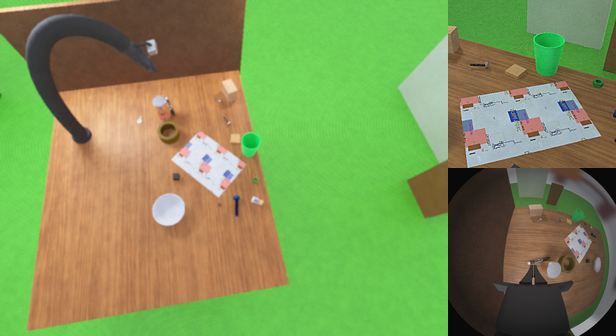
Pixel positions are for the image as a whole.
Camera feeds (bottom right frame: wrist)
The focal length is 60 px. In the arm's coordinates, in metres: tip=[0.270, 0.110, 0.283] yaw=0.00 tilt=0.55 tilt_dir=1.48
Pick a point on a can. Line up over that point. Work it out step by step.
Can: pixel (551, 268)
Going straight down, the gripper lands at: (531, 262)
Error right in the image ≈ 0.070 m
Error up in the image ≈ -0.022 m
Image right, in the arm's axes = (cos(yaw), sin(yaw)) = (cos(0.00), sin(0.00)) = (1.000, 0.000)
Image up, in the arm's axes = (-sin(yaw), cos(yaw)) = (0.000, 1.000)
Move = error right × image right + error up × image up = 0.070 × (1.000, 0.000) + (-0.022) × (0.000, 1.000) = (0.070, -0.022) m
New position = tip + move = (0.270, 0.110) + (0.070, -0.022) = (0.340, 0.088) m
Length of the move = √(0.070² + (-0.022)²) = 0.073 m
Lined up before moving (within 0.02 m)? 0.073 ≥ 0.02, so no
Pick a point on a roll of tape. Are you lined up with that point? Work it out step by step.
Roll of tape: pixel (571, 263)
Going straight down, the gripper lands at: (531, 262)
Error right in the image ≈ 0.244 m
Error up in the image ≈ -0.016 m
Image right, in the arm's axes = (cos(yaw), sin(yaw)) = (cos(0.00), sin(0.00)) = (1.000, 0.000)
Image up, in the arm's axes = (-sin(yaw), cos(yaw)) = (0.000, 1.000)
Move = error right × image right + error up × image up = 0.244 × (1.000, 0.000) + (-0.016) × (0.000, 1.000) = (0.244, -0.016) m
New position = tip + move = (0.270, 0.110) + (0.244, -0.016) = (0.514, 0.094) m
Length of the move = √(0.244² + (-0.016)²) = 0.245 m
Lined up (within 0.02 m)? 0.245 ≥ 0.02, so no
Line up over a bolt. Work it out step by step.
Bolt: pixel (540, 219)
Going straight down, the gripper lands at: (531, 262)
Error right in the image ≈ 0.058 m
Error up in the image ≈ 0.273 m
Image right, in the arm's axes = (cos(yaw), sin(yaw)) = (cos(0.00), sin(0.00)) = (1.000, 0.000)
Image up, in the arm's axes = (-sin(yaw), cos(yaw)) = (0.000, 1.000)
Move = error right × image right + error up × image up = 0.058 × (1.000, 0.000) + 0.273 × (0.000, 1.000) = (0.058, 0.273) m
New position = tip + move = (0.270, 0.110) + (0.058, 0.273) = (0.328, 0.383) m
Length of the move = √(0.058² + 0.273²) = 0.279 m
Lined up before moving (within 0.02 m)? 0.279 ≥ 0.02, so no
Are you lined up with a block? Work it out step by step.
Block: pixel (535, 210)
Going straight down, the gripper lands at: (531, 262)
Error right in the image ≈ 0.023 m
Error up in the image ≈ 0.309 m
Image right, in the arm's axes = (cos(yaw), sin(yaw)) = (cos(0.00), sin(0.00)) = (1.000, 0.000)
Image up, in the arm's axes = (-sin(yaw), cos(yaw)) = (0.000, 1.000)
Move = error right × image right + error up × image up = 0.023 × (1.000, 0.000) + 0.309 × (0.000, 1.000) = (0.023, 0.309) m
New position = tip + move = (0.270, 0.110) + (0.023, 0.309) = (0.293, 0.419) m
Length of the move = √(0.023² + 0.309²) = 0.310 m
Lined up (within 0.02 m)? 0.310 ≥ 0.02, so no
